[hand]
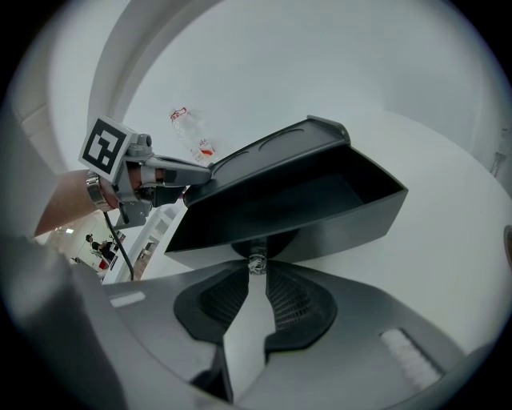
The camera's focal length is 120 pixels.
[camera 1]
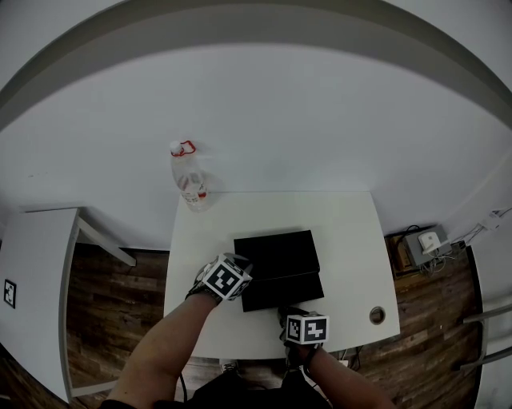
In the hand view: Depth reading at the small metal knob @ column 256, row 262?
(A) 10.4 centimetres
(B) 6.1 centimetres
(A) 10.4 centimetres
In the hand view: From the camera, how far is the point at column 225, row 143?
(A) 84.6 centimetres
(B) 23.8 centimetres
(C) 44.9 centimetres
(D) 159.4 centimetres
(C) 44.9 centimetres
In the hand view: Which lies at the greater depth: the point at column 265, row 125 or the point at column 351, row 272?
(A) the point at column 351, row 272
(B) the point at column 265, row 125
(B) the point at column 265, row 125
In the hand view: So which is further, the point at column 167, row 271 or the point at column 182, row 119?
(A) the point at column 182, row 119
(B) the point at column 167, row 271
(A) the point at column 182, row 119
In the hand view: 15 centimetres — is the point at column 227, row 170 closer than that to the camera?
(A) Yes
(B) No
(B) No
